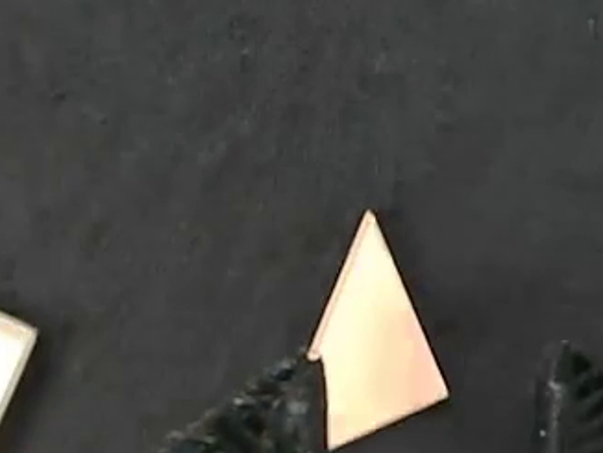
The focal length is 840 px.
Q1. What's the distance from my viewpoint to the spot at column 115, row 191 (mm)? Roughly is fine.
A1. 146 millimetres.

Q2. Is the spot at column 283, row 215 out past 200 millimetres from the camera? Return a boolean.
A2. False

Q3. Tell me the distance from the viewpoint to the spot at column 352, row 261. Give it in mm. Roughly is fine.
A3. 146 millimetres.

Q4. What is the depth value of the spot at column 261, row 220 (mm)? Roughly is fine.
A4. 148 millimetres.

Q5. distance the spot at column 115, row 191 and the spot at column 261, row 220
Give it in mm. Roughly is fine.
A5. 25 millimetres.

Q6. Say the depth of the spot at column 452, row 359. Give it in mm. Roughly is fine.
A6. 153 millimetres.

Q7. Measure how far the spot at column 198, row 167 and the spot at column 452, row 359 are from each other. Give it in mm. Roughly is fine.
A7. 57 millimetres.

